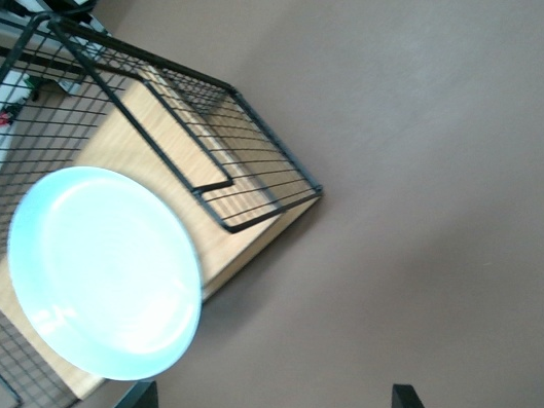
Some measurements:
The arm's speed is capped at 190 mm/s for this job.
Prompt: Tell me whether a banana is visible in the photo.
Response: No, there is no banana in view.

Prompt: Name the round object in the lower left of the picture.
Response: A pale blue plate

Prompt: how far do I still have to push forward to be even with the plate @ 105,271
Give it in centimeters. Tell me briefly.
Response: About 19.2 cm.

Prompt: Where do I need to move, side to side and up and down, to be pointing at the plate @ 105,271? Give it in centimeters. Reply in plain English.
Response: Needs 16.4 cm left and 1.7 cm up to point at the plate @ 105,271.

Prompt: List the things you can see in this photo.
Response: A pale blue plate, a black wire rack or basket, a light wooden board or block, and dark gripper tips at the bottom edge are in view on a grey-brown surface.

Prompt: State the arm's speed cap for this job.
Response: 190 mm/s

